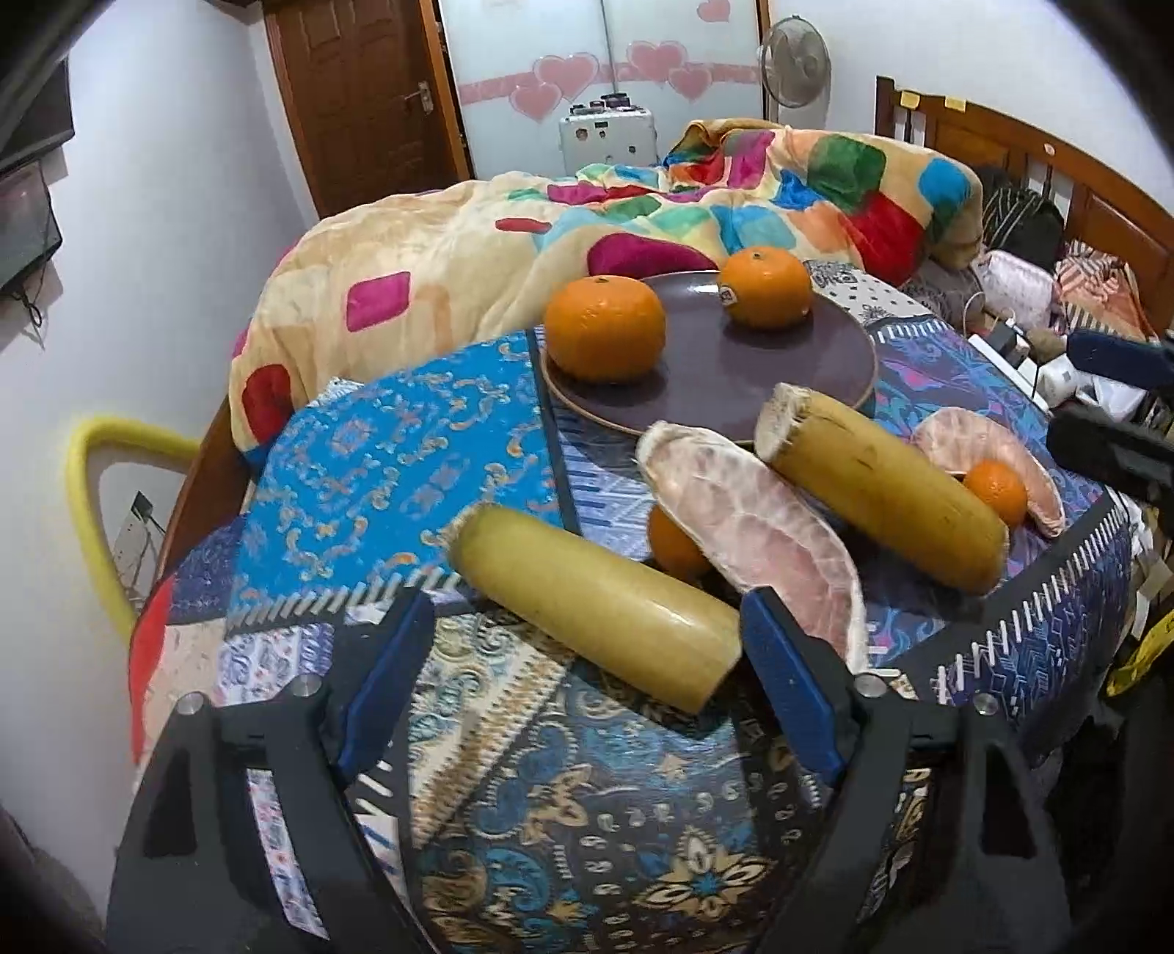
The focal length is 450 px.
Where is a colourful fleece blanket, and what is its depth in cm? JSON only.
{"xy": [393, 282], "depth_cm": 49.9}
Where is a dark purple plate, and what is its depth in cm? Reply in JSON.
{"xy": [715, 376], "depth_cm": 24.3}
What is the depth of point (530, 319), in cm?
45.8
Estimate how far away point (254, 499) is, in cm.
24.9
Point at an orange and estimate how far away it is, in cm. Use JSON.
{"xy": [605, 323], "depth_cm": 21.4}
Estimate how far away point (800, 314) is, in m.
0.249
